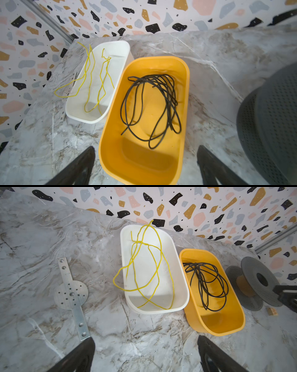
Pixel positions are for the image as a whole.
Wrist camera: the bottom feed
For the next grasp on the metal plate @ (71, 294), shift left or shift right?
left
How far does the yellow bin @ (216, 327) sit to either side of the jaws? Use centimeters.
21.3 right
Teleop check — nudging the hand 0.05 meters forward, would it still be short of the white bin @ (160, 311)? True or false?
true
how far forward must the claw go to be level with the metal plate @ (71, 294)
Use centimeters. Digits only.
14.8
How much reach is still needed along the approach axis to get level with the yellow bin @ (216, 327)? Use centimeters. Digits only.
15.8
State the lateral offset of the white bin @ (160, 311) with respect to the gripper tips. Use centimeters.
3.2 right
